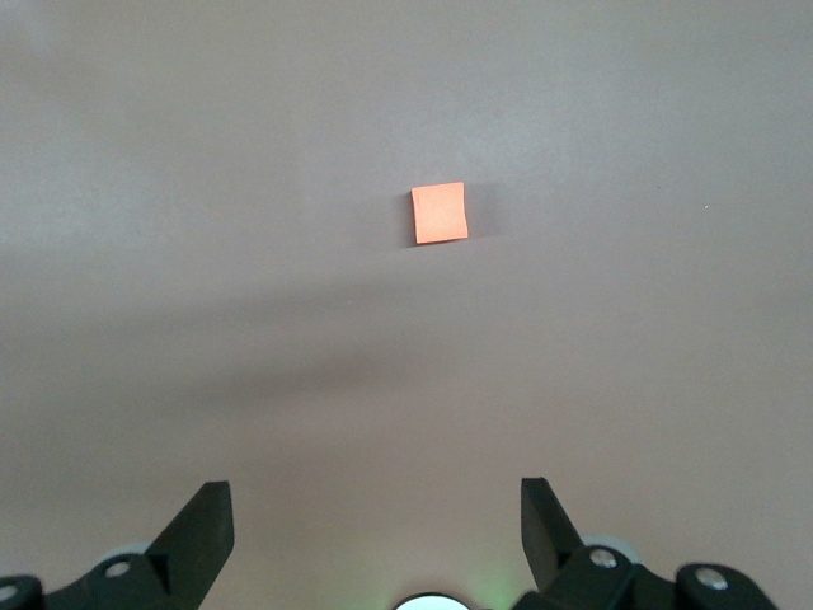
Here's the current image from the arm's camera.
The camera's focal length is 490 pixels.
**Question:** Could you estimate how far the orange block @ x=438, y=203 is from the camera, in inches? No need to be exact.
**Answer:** I'd say 22 inches.

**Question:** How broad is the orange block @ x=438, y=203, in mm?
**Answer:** The orange block @ x=438, y=203: about 56 millimetres.

